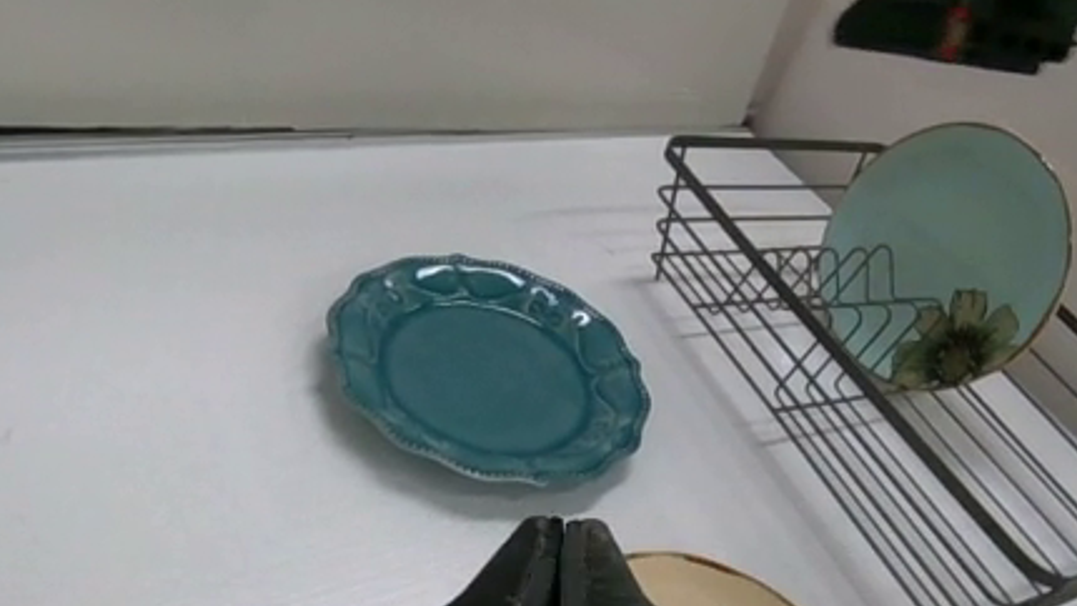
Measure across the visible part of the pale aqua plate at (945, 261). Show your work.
Physical size ≈ 18.5 cm
Edges: (874, 159), (1018, 351)
Apparent size = √((1018 − 874)² + (351 − 159)²) = 240 px
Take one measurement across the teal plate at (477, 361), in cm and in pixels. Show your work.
Physical size ≈ 20.1 cm
Edges: (335, 305), (640, 432)
Apparent size = √((640 − 335)² + (432 − 305)²) = 330 px
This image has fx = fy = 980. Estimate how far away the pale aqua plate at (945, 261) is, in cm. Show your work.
Distance from the camera = focal length × physical size ÷ apparent size = 980 × 18.5 ÷ 240 = 75.5 cm
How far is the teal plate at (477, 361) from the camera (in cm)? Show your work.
Distance from the camera = focal length × physical size ÷ apparent size = 980 × 20.1 ÷ 330 = 59.7 cm
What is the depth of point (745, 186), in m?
0.897
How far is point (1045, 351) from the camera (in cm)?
87.8
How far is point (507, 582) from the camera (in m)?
0.113
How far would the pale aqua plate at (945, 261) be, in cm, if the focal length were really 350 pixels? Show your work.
Distance from the camera = focal length × physical size ÷ apparent size = 350 × 18.5 ÷ 240 = 27.0 cm
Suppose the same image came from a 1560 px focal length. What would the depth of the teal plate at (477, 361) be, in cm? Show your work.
Distance from the camera = focal length × physical size ÷ apparent size = 1560 × 20.1 ÷ 330 = 95.0 cm
